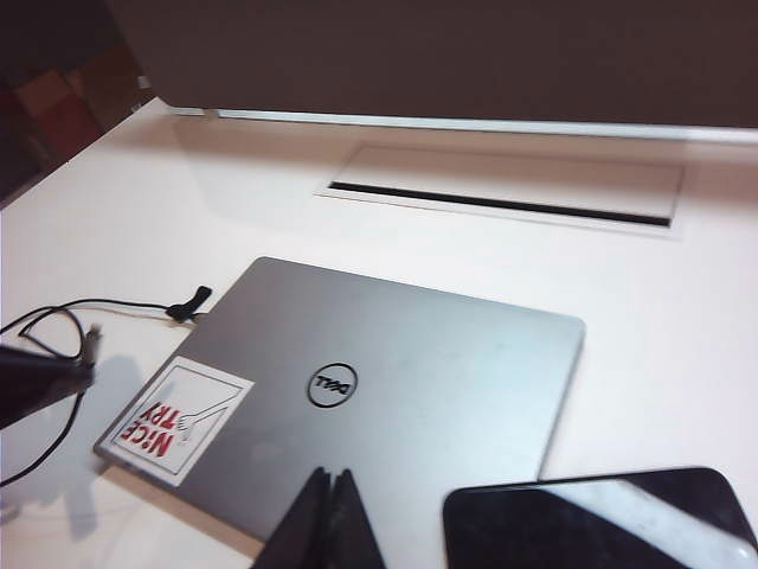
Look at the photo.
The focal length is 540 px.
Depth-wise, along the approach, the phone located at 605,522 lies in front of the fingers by 130 millimeters.
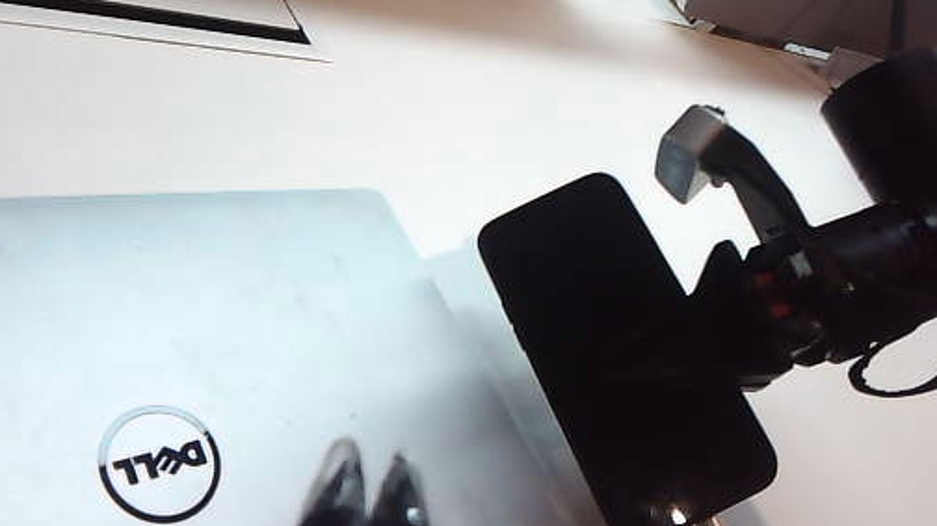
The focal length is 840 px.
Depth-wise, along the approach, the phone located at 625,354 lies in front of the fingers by 223 millimeters.
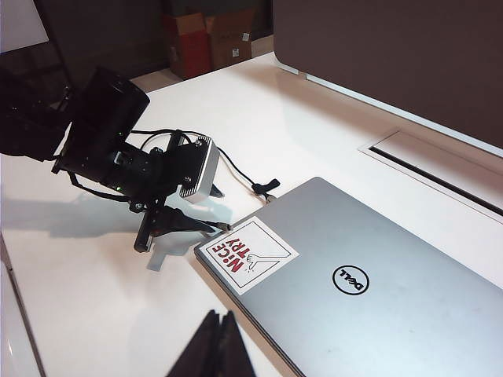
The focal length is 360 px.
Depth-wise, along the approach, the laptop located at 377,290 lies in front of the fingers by 217 millimeters.
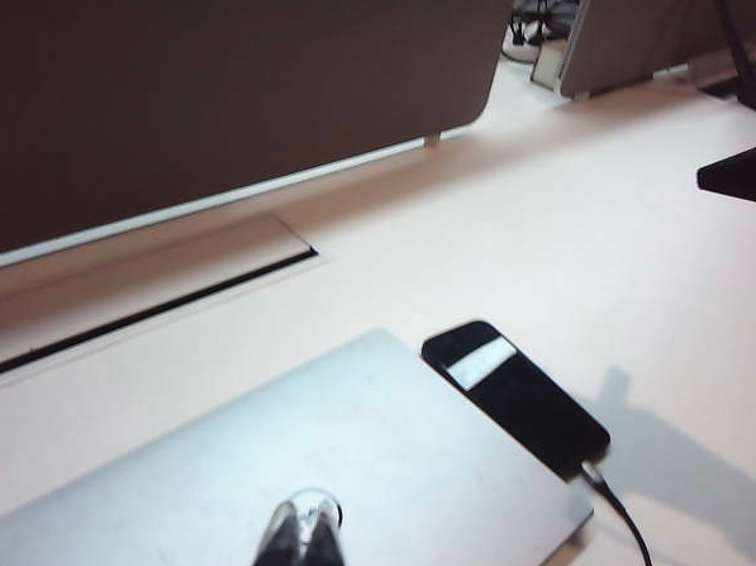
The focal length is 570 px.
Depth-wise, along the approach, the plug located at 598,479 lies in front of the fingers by 257 millimeters.
